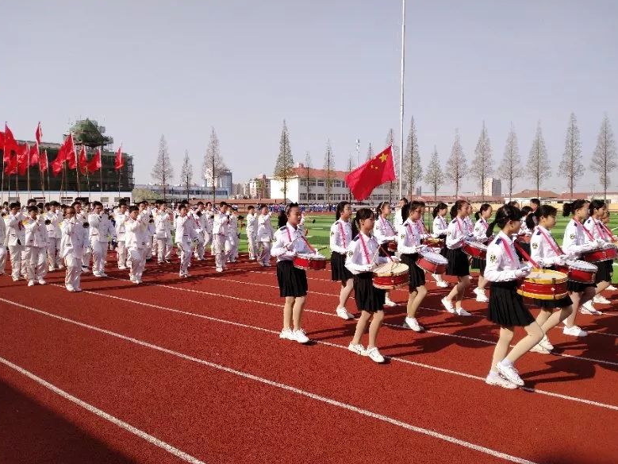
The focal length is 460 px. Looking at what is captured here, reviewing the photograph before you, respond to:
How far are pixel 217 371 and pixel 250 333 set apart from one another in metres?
1.73

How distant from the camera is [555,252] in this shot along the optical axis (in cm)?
641

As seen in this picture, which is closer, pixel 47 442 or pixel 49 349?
pixel 47 442

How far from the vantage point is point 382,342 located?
7177mm

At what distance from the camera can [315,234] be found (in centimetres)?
2814

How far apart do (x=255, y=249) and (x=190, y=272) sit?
4250mm

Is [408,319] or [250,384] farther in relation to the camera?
[408,319]

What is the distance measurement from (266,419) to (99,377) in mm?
2456

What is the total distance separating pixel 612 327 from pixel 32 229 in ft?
44.1

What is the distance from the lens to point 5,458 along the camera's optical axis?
13.1 ft

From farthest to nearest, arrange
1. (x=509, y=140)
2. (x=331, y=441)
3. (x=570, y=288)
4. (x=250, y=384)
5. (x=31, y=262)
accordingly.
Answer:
(x=509, y=140) → (x=31, y=262) → (x=570, y=288) → (x=250, y=384) → (x=331, y=441)

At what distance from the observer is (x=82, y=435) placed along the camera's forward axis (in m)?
4.38

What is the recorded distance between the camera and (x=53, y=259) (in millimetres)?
15186

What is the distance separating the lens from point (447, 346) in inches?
273

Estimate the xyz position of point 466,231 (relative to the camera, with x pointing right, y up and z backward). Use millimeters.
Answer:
(3171, 7, -9296)

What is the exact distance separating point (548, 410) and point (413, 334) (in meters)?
2.94

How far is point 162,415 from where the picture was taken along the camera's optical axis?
15.6 feet

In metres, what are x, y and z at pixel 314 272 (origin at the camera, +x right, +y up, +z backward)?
(0.17, -1.27, -14.37)

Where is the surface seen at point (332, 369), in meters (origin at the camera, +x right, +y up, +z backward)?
(0.31, -1.77, -6.00)

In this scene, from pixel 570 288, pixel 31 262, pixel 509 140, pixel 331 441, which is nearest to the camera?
pixel 331 441

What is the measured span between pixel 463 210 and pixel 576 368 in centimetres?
386

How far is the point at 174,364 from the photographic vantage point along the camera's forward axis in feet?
20.5
